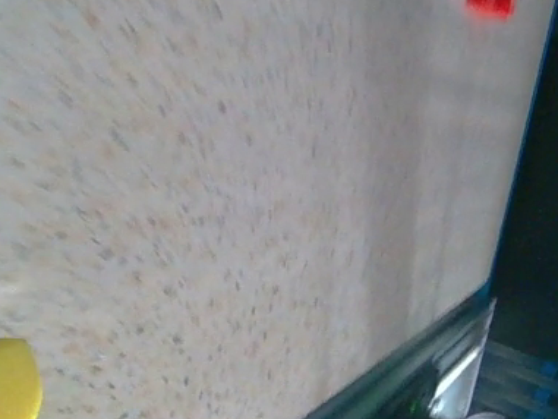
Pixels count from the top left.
Compared to point (243, 101), how much farther from the lens is point (407, 186)? 17.1 centimeters
Calculate the distance from point (384, 271) to point (526, 148). 41.0 centimeters
Measure how far point (54, 232) and point (437, 314) are from each other. 44.3 centimeters
Is it the case that point (54, 232) is closer to the camera than point (437, 314)? yes
How far back from the lens is point (526, 148)? 71.7 centimeters
So how far away from us is point (107, 377) in this picture? 21.7 centimeters
What distance is point (384, 271) from the camera at? 41.1 centimeters
